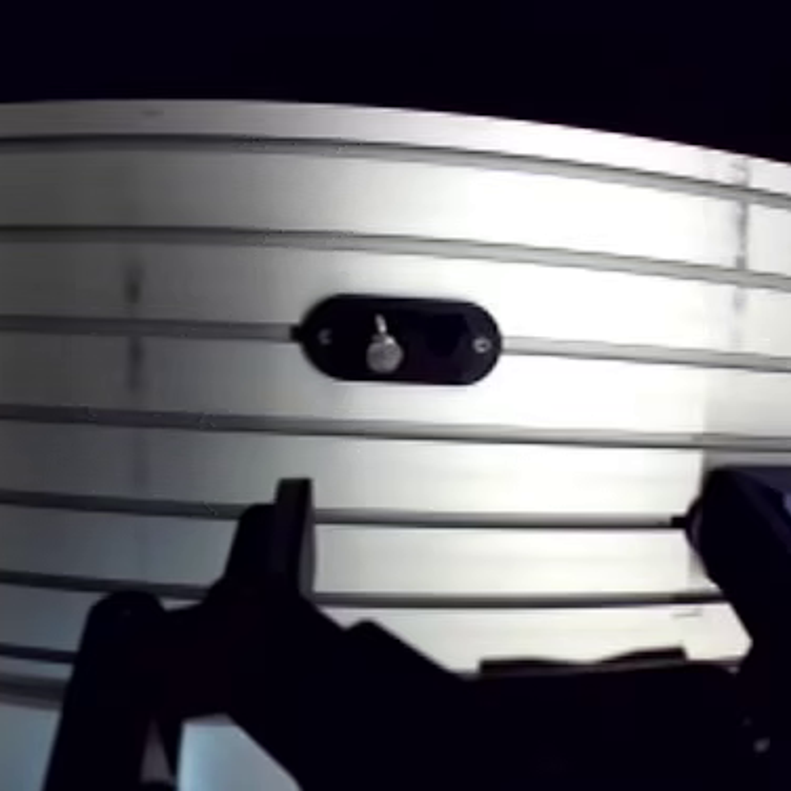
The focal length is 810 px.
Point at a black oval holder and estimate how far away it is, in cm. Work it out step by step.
Pixel: (402, 339)
Edges: (394, 381), (398, 297)
Apparent size = √((398 − 394)² + (381 − 297)²) = 84 px
True size ≈ 4.4 cm
Depth = focal length × true size / apparent size = 810 × 4.4 / 84 = 42.4 cm
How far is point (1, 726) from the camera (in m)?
0.437
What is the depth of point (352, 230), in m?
0.419
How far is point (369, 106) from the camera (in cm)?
41.1
